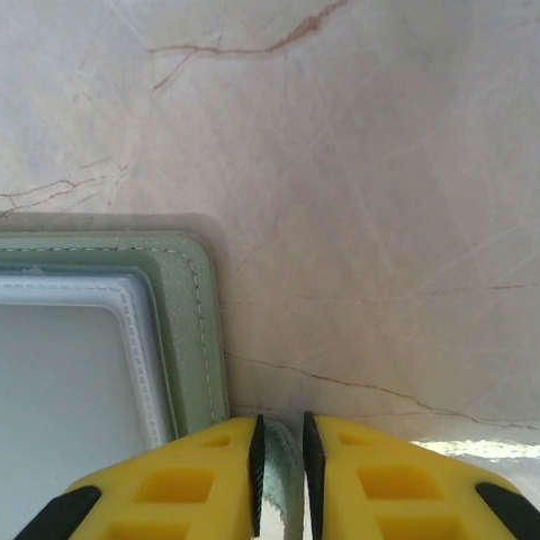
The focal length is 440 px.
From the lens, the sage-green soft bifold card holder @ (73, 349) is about 3.2 inches away.
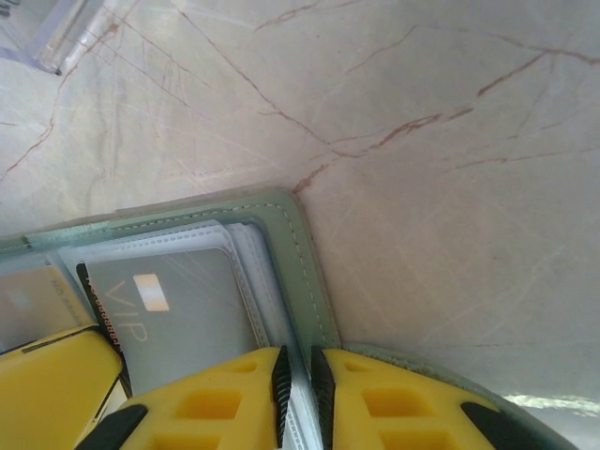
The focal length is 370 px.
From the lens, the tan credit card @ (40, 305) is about 5.2 inches away.
